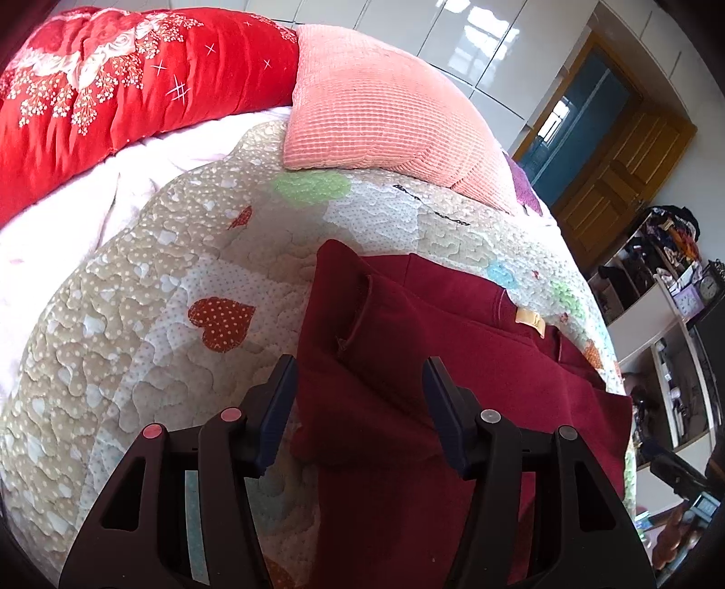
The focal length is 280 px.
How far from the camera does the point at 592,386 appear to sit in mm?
240

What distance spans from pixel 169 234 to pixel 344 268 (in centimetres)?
15.3

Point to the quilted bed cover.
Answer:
(136,326)

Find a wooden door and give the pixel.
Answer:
(621, 168)

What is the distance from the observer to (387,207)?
0.309m

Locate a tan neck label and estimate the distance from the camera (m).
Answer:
(529, 317), 0.278 m

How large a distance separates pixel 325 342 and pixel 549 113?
2.920 m

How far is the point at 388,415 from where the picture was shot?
14.6 centimetres

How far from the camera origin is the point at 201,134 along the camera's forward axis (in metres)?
0.314

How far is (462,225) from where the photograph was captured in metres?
0.363

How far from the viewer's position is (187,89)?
0.230m

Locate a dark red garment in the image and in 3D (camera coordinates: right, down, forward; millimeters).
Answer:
[461, 344], at (77, 35, 198)

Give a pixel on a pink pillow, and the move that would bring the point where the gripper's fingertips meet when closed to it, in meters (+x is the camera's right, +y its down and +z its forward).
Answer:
(381, 113), offset (0.026, -0.249, 0.145)

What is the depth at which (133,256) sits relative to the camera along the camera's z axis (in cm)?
16.4

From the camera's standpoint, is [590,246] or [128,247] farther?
[590,246]

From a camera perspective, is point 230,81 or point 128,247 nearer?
point 128,247

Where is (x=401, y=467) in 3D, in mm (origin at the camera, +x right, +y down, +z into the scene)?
(24, 95, 135)

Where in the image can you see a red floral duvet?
[113, 77]

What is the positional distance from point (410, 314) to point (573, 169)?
3438 mm

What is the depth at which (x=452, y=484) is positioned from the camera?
13.4 centimetres

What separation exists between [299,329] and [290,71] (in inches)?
18.28

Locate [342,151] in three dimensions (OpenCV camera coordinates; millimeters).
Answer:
(-19, -165, 286)

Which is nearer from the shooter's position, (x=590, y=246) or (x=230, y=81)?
(x=230, y=81)
